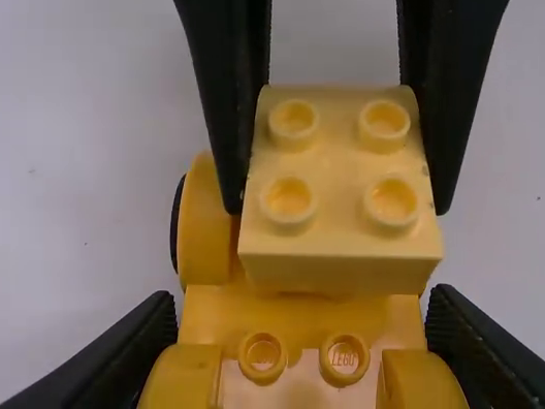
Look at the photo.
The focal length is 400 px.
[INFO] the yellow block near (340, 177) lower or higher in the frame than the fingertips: higher
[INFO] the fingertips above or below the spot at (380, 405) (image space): above
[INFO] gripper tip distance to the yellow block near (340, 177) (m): 0.039
